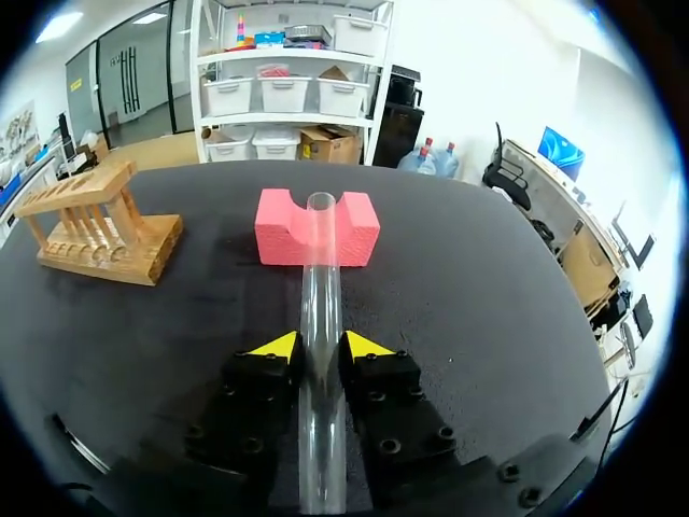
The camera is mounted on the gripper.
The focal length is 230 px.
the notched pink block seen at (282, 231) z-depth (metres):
0.14
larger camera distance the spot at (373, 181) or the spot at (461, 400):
spot at (373, 181)
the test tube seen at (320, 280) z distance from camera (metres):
0.12
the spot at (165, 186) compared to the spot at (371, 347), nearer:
spot at (371, 347)
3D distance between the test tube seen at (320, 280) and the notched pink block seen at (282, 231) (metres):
0.04
